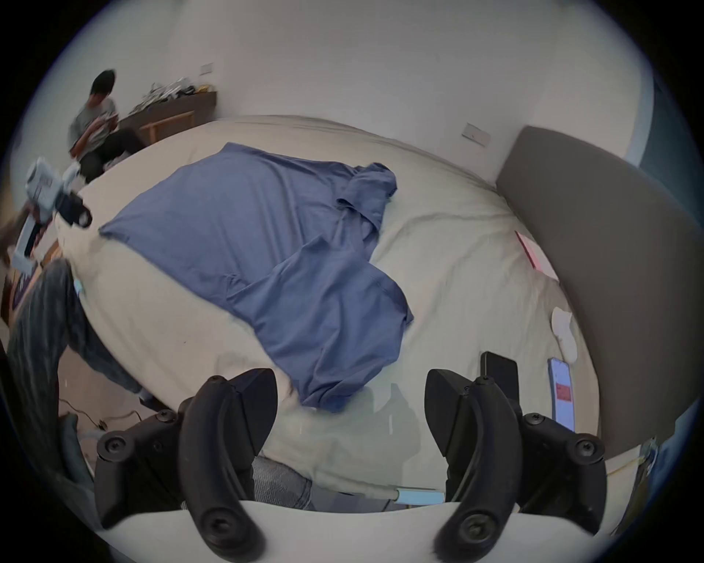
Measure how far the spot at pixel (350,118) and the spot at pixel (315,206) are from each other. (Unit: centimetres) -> Roughly 115.9 cm.
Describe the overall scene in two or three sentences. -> A piece of clothing lies spread out on a bed with a pale sheet, seen from between two dark gripper fingers. A few small items, including a phone, rest along the edge near the headboard. A person sits in the background on the left, near another robotic-looking device.
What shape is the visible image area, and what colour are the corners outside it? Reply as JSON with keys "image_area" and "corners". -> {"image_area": "rounded, as from a fisheye lens", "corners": "black"}
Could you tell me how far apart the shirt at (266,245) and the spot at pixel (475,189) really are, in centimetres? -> Roughly 94.8 cm.
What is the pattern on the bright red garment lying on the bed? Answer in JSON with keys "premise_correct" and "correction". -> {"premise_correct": false, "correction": "The garment on the bed is plain blue, not bright red."}
